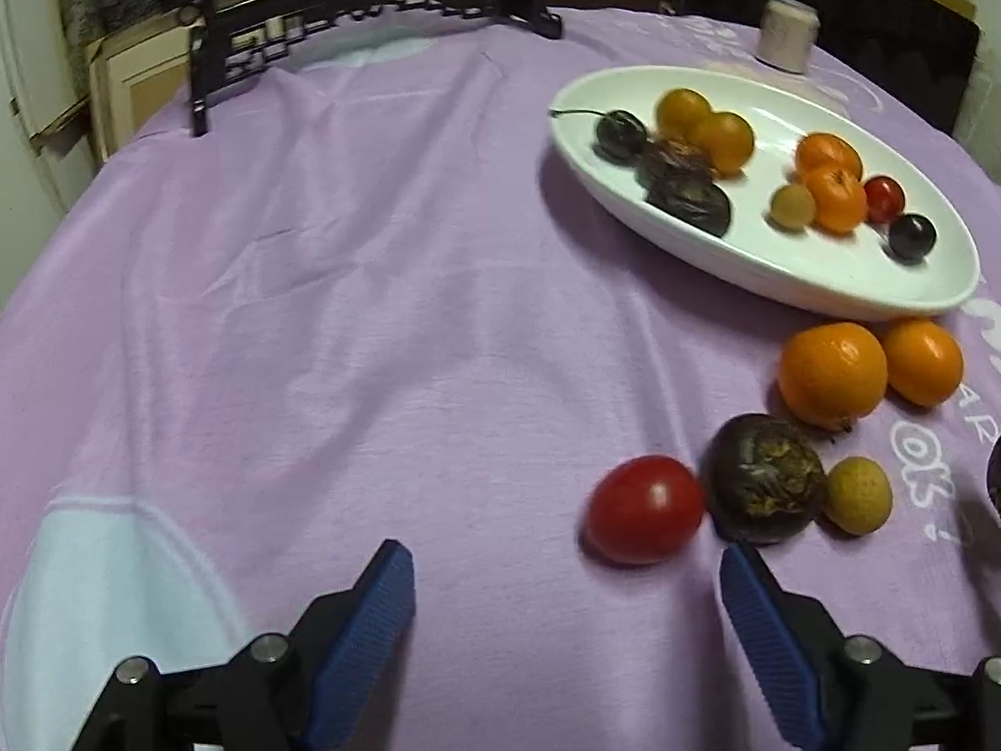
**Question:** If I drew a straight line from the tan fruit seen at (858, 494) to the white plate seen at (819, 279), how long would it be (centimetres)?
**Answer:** 7.8

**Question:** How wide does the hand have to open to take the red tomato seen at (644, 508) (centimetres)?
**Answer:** 3.2

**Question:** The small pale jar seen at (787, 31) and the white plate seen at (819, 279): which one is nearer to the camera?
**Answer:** white plate

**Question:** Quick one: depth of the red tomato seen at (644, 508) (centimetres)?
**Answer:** 12.8

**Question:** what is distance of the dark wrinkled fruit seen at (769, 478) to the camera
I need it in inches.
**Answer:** 5.4

